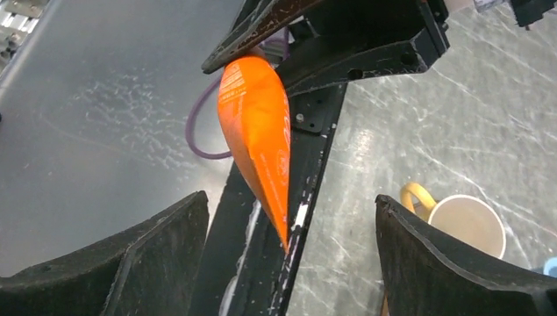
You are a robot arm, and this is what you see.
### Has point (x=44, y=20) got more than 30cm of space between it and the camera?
Yes

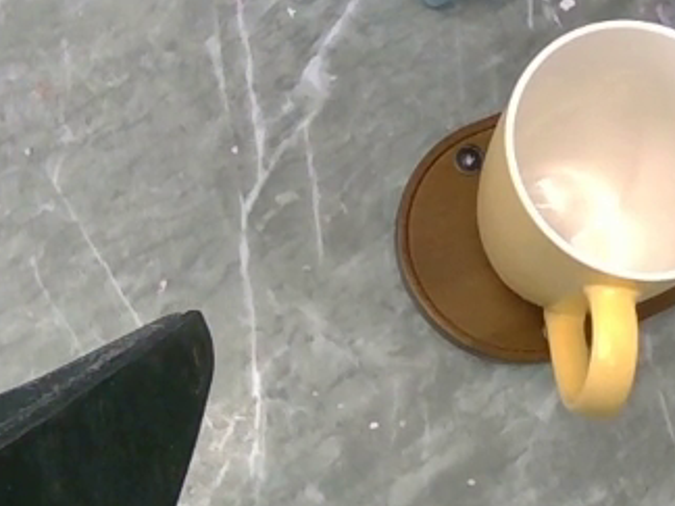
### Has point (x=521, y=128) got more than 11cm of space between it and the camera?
Yes

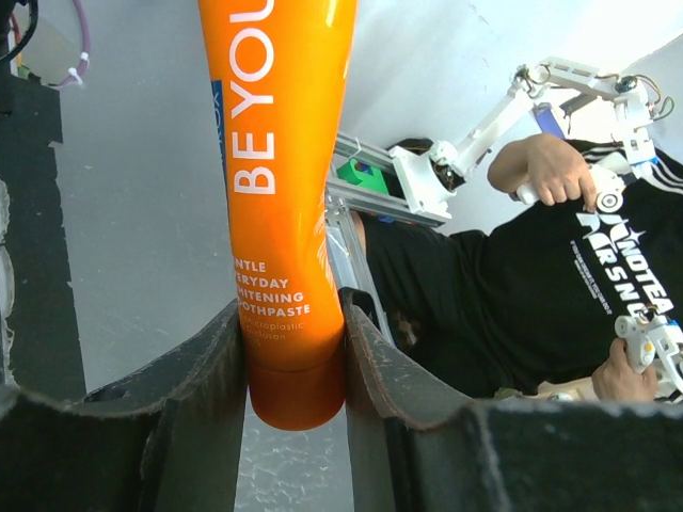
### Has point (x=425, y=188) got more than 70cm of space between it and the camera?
Yes

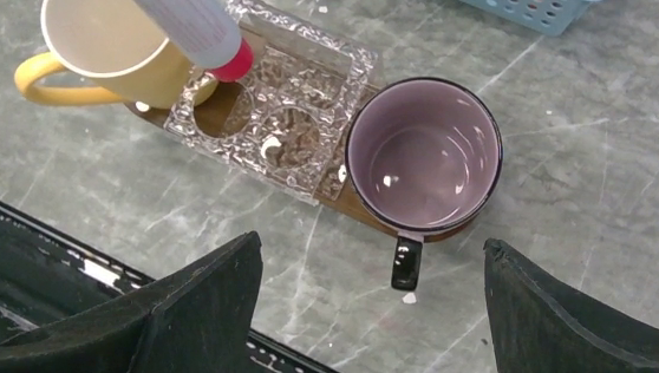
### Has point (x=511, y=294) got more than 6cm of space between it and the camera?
Yes

